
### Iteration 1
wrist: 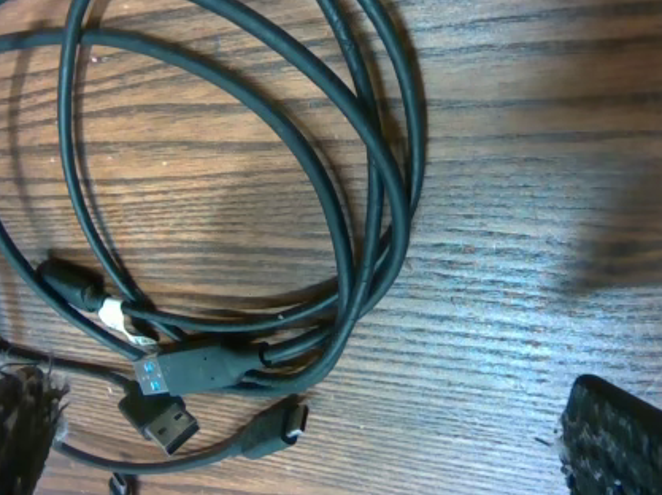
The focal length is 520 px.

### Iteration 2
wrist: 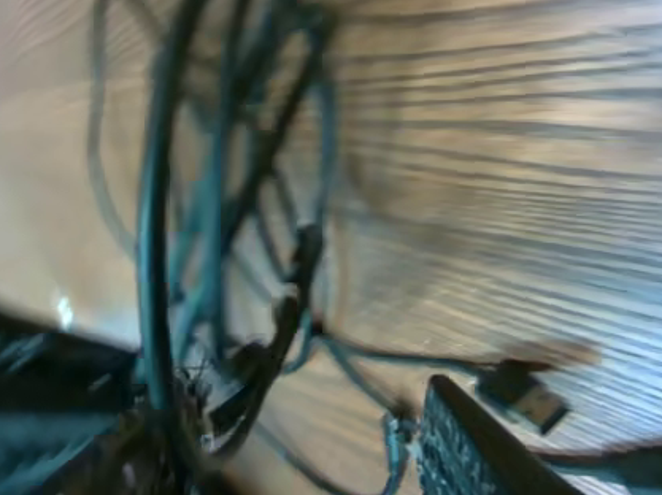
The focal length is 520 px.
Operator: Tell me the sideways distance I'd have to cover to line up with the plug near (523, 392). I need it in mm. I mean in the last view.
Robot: right: 62mm
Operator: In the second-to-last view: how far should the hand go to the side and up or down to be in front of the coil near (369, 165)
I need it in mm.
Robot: right: 11mm, up: 33mm
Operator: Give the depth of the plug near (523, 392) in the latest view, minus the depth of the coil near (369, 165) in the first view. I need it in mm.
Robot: 41mm
